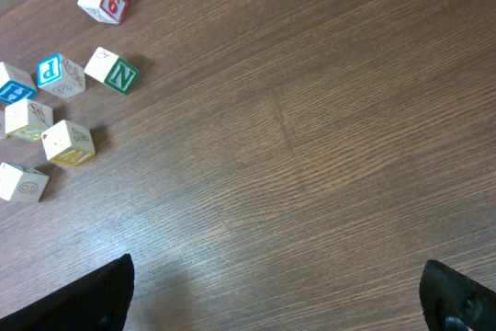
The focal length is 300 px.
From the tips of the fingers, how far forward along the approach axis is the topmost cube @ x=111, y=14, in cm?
28.8 centimetres in the pointing direction.
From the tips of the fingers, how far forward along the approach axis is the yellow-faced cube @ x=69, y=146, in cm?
18.5 centimetres in the pointing direction.
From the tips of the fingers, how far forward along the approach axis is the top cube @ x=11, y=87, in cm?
25.4 centimetres in the pointing direction.
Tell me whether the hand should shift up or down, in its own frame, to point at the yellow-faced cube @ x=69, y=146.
Move the gripper down.
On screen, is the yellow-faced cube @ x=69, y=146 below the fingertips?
No.
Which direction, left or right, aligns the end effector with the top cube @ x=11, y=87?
Left!
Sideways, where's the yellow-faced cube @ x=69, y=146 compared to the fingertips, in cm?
Around 19.5 centimetres to the left.
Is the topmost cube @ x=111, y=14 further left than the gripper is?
Yes.
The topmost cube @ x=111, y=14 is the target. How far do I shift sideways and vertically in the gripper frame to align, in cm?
Shift 18.3 centimetres to the left and 8.7 centimetres up.
